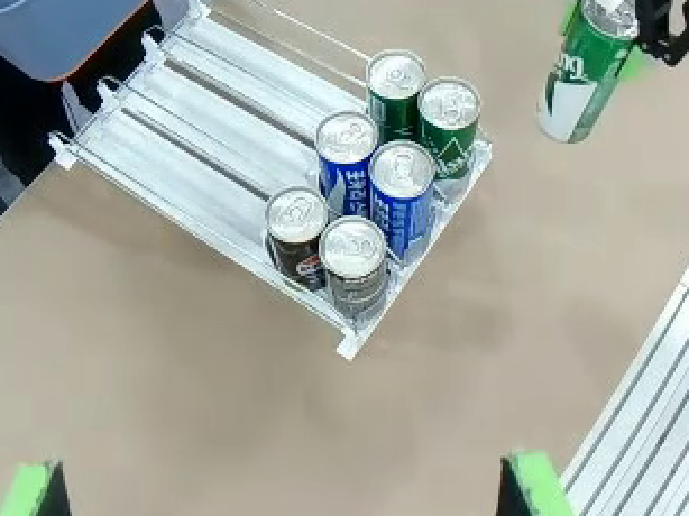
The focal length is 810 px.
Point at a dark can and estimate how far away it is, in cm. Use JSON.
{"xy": [295, 214], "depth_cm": 64.1}
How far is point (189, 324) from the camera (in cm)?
74.4
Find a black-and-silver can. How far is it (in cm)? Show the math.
Location: (355, 250)
Opposite edges: (327, 274), (386, 259)
Apparent size = sqrt((386 - 327)^2 + (274 - 259)^2) = 61 px
True size: about 4.7 cm
Distance = focal length * true size / apparent size = 810 * 4.7 / 61 = 62.4 cm
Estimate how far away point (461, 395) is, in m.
0.688
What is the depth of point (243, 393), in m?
0.711
